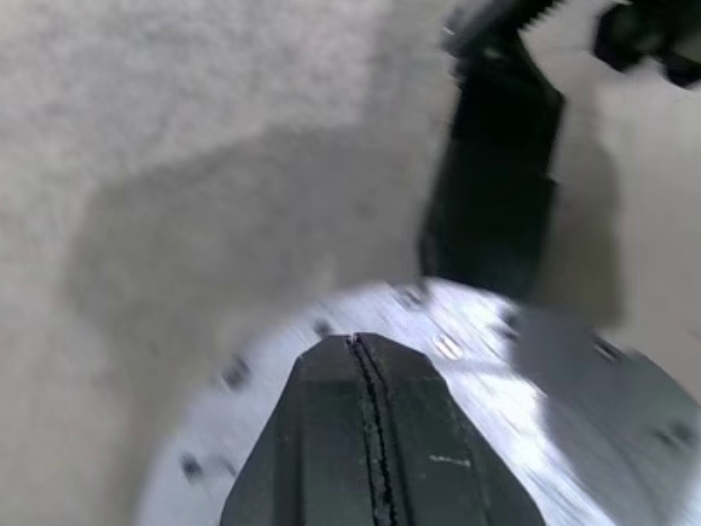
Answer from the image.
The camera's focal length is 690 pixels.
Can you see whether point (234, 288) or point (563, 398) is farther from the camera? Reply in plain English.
The more distant is point (234, 288).

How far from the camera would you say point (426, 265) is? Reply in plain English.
Estimated at 0.149 meters.

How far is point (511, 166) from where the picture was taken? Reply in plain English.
Around 0.154 meters.

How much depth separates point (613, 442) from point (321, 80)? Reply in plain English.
About 0.084 meters further away.

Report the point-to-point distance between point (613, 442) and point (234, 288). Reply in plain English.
Straight line: 0.085 meters.

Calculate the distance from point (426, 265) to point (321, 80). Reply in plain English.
Just about 0.070 meters.

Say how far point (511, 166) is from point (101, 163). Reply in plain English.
Around 0.100 meters.

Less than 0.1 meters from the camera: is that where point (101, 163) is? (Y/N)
N.

